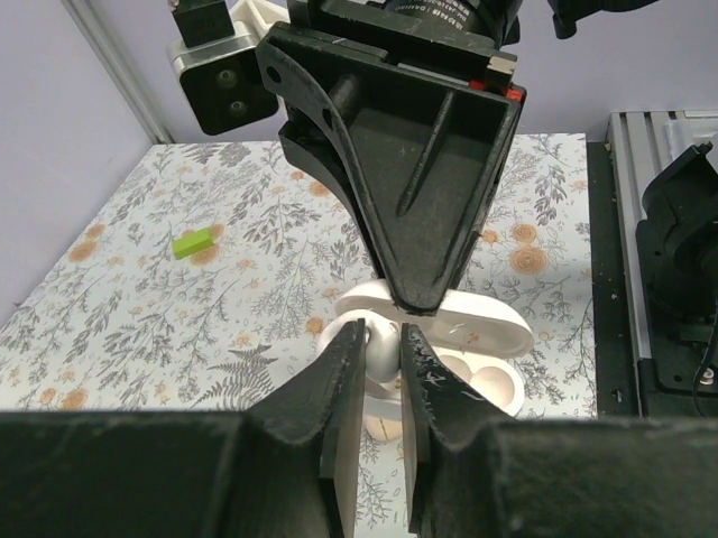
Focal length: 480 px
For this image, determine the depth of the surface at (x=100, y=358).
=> 564 millimetres
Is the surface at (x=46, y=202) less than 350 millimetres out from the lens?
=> nope
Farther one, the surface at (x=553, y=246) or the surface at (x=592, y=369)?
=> the surface at (x=553, y=246)
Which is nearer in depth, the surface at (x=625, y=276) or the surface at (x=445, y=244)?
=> the surface at (x=445, y=244)
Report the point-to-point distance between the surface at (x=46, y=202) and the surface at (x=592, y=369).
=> 722 millimetres
